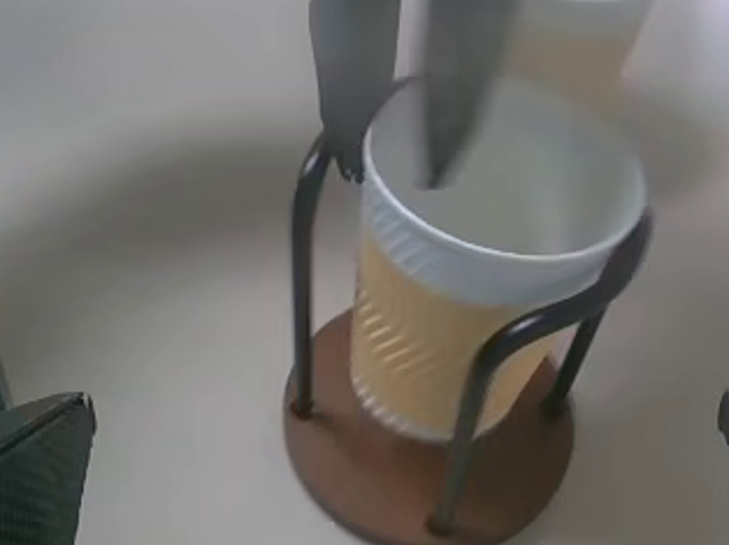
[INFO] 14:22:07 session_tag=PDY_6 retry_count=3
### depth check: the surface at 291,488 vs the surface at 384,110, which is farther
The surface at 291,488

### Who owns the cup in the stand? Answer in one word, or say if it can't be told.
Unknown

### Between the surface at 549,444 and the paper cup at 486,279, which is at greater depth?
The surface at 549,444

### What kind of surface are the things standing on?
They are on a plain, pale surface.

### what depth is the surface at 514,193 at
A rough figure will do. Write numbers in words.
Twenty-six centimetres

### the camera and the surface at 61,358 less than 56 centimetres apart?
Yes

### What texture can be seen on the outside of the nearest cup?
Raised, slanted ridges

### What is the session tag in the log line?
PDY_6

